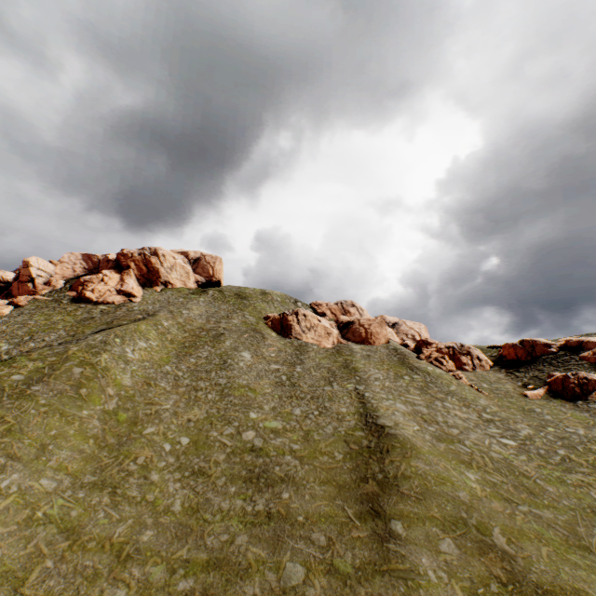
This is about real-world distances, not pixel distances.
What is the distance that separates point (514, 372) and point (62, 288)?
89.5m

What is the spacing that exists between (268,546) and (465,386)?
34.3 m

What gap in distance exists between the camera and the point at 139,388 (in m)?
32.2

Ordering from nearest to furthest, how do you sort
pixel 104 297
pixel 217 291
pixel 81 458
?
pixel 81 458 → pixel 104 297 → pixel 217 291

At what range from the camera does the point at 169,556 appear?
16.7 metres

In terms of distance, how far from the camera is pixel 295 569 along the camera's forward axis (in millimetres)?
15766

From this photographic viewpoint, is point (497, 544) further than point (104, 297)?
No

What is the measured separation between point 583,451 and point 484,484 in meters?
13.4

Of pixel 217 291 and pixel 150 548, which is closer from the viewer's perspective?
pixel 150 548

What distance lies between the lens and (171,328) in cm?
5038

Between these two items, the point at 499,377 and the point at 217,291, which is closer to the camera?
the point at 499,377

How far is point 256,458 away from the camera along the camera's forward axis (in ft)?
81.4

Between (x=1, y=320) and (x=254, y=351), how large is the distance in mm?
43018

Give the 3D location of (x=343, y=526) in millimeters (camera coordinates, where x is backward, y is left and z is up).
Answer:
(-18188, -2757, -13953)

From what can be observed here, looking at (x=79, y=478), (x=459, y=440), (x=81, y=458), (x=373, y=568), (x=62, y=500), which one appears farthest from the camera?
(x=459, y=440)

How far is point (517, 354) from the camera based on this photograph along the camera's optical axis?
52.9m

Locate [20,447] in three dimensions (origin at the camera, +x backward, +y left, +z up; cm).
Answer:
(-2097, 1956, -1052)

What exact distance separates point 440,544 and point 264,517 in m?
10.5

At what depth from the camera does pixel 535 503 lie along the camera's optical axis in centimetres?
2058

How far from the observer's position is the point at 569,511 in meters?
20.1

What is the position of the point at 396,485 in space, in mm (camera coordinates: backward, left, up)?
(-21109, -6959, -13292)

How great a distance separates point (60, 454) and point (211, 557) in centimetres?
1401

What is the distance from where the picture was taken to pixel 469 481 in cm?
2183
